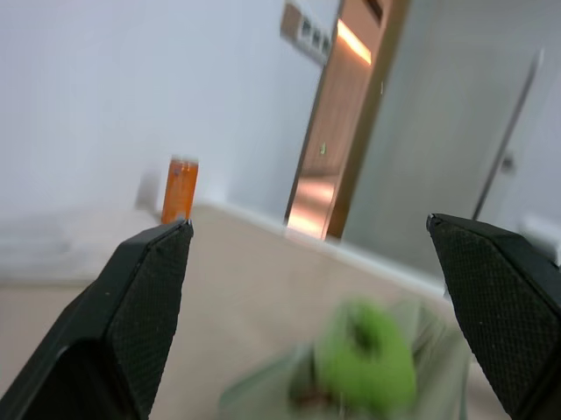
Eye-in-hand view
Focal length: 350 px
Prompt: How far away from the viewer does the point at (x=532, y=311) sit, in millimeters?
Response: 62

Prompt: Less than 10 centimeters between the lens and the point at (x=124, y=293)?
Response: Yes.

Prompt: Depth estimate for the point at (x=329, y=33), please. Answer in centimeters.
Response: 118.6

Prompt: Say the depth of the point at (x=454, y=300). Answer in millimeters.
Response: 90

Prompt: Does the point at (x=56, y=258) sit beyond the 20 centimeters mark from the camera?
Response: Yes.

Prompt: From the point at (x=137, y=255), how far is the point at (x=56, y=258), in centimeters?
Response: 44.9

